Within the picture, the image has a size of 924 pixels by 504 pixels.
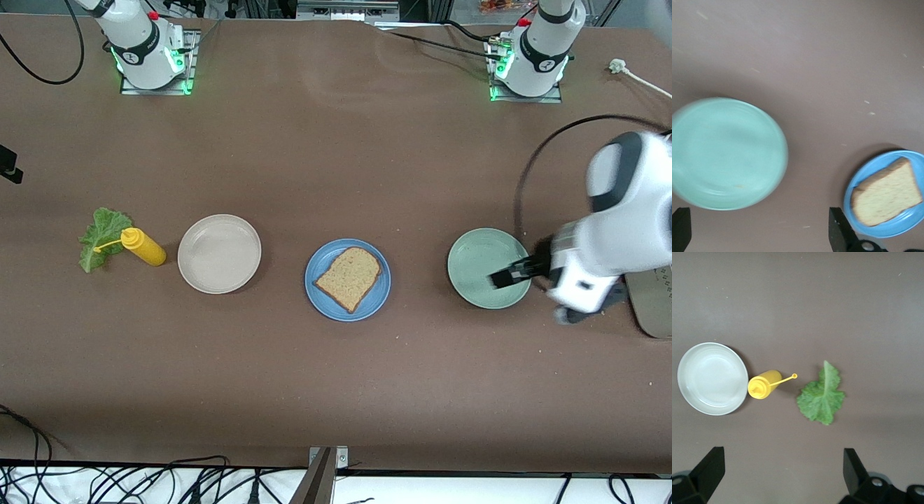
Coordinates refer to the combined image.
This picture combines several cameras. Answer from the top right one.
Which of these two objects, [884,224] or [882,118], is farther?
[884,224]

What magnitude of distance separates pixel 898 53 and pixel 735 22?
0.915 ft

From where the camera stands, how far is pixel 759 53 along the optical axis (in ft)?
1.18

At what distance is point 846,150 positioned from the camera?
453 mm

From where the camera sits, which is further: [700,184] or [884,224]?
[884,224]

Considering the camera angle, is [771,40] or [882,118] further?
[882,118]

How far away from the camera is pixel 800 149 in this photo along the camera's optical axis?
0.43 m

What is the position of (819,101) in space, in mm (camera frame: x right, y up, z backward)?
(36, 42, -409)

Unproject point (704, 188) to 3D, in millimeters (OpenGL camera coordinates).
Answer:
(-165, -110, -396)

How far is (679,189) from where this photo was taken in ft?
1.23

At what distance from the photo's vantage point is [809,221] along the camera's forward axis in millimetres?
485

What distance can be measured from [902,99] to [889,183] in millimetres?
163

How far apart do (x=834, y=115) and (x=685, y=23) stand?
0.923ft

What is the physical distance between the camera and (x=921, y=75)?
441 millimetres

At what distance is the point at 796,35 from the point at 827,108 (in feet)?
0.44

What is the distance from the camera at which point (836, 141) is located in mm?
441

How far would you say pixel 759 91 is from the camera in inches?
14.87
